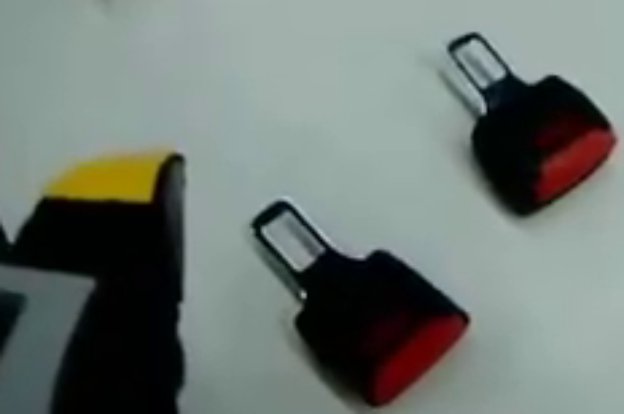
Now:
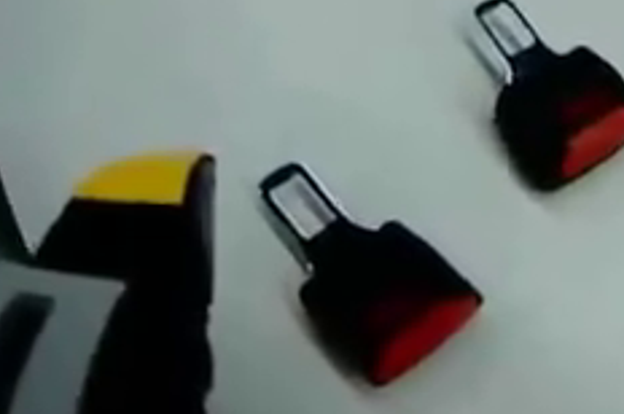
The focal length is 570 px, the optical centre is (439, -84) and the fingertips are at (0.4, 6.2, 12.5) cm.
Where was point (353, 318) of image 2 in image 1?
[348, 343]
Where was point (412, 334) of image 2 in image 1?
[405, 356]
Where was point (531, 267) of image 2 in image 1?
[514, 288]
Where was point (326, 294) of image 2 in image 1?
[320, 322]
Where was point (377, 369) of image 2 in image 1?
[374, 391]
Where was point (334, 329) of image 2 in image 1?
[330, 354]
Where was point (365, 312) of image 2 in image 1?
[359, 337]
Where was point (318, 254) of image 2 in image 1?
[310, 284]
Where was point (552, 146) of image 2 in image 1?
[527, 172]
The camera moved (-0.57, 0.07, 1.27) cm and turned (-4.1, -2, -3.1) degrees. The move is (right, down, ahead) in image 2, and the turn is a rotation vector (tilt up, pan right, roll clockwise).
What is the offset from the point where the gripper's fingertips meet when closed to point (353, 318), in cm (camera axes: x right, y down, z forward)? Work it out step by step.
Match in image 1: (348, 343)
Lens distortion: too large to triangulate
Depth by eye ≈ 14.9 cm
Right of the camera ≈ -2.8 cm
Down from the camera ≈ 13.0 cm
From the fingertips = (right, down, depth) - fingertips = (-2.8, 13.0, 14.9) - (0.4, 6.2, 12.5) = (-3.2, 6.8, 2.4) cm
Between the fingers? no
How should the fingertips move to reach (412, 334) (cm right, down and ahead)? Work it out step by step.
Match in image 1: (405, 356)
Lens distortion: too large to triangulate
Depth by eye ≈ 14.7 cm
Right of the camera ≈ -0.9 cm
Down from the camera ≈ 13.4 cm
From the fingertips = (right, down, depth) - fingertips = (-0.9, 13.4, 14.7) - (0.4, 6.2, 12.5) = (-1.3, 7.2, 2.2) cm
Between the fingers? no
